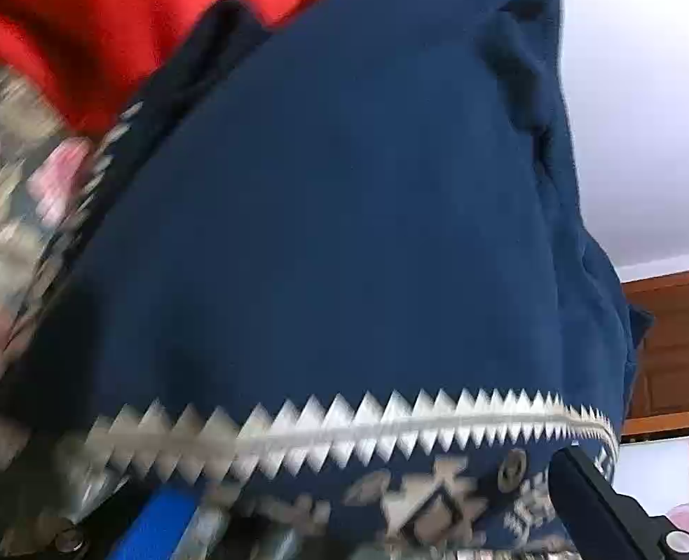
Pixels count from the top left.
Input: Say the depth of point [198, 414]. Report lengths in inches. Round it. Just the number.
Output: 3
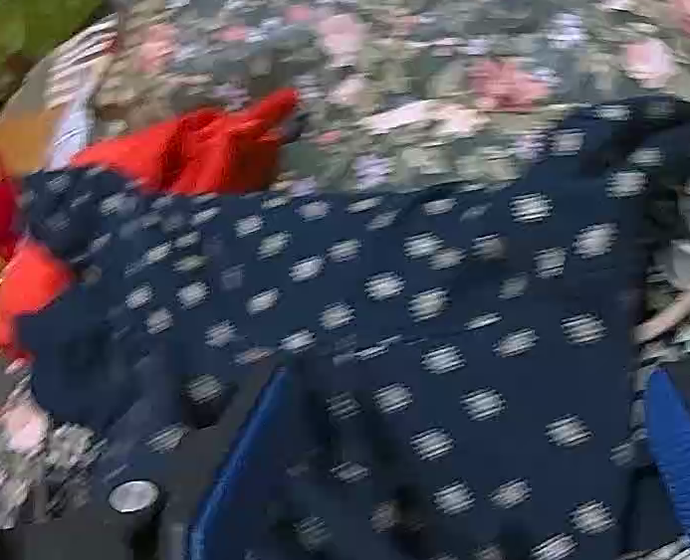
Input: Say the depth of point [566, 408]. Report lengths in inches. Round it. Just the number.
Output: 9
